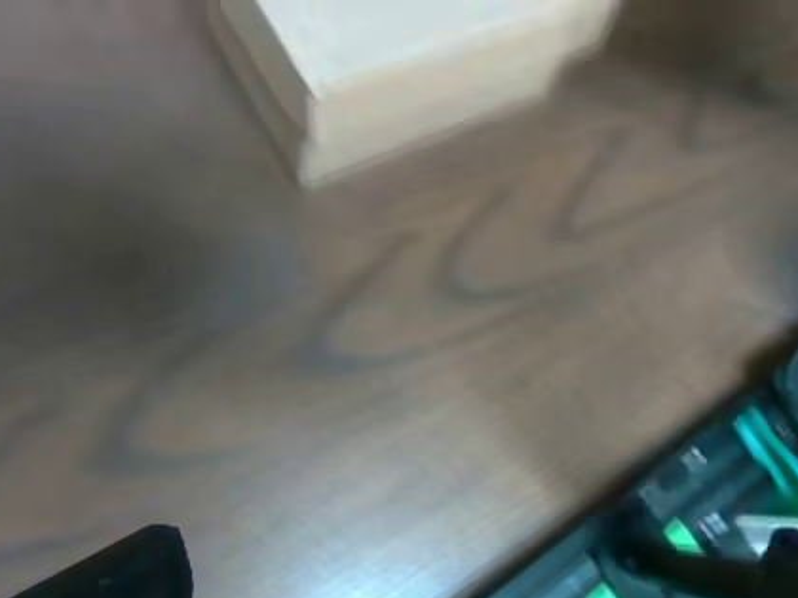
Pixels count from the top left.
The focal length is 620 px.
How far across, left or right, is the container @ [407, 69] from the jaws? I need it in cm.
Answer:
3.1 left
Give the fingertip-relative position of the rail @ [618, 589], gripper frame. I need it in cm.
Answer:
8.6 right, 21.2 down, 18.6 forward
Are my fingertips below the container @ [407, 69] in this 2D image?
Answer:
yes
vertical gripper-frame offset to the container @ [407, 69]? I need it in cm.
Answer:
6.0 up
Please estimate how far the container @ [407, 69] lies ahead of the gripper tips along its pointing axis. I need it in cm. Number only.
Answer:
26.2
